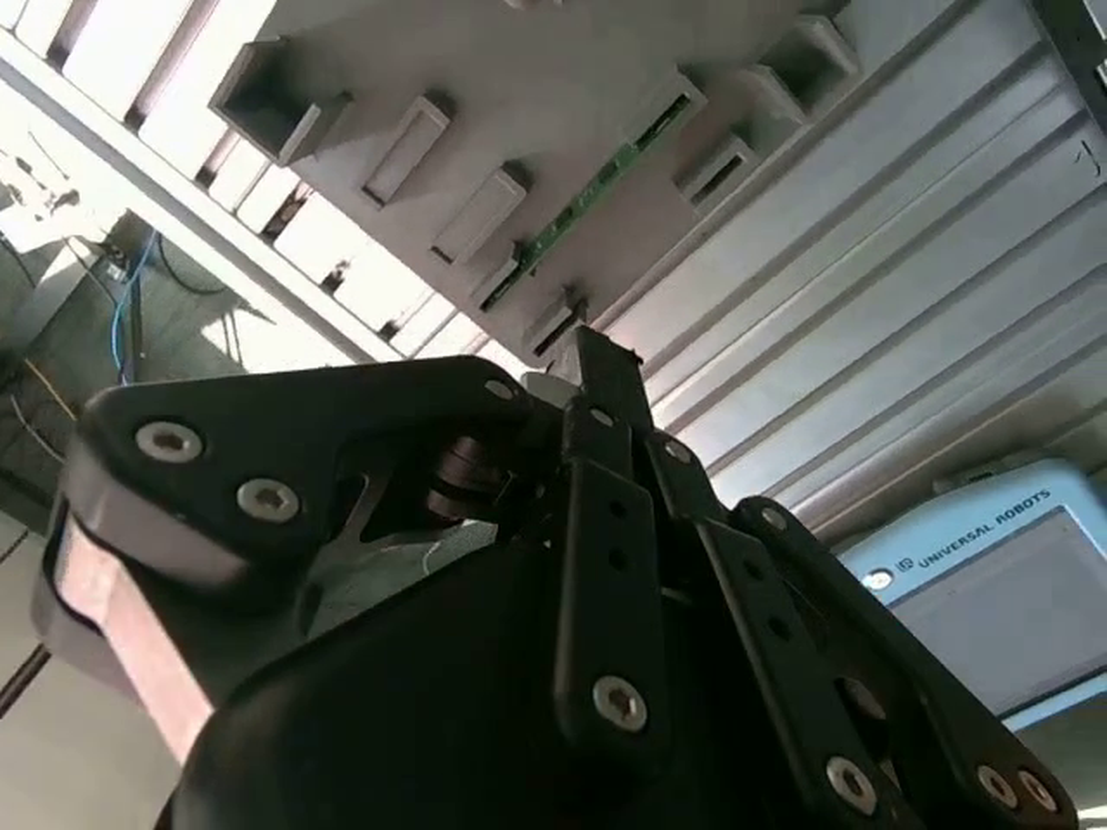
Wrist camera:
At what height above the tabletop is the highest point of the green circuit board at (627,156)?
2.3 cm
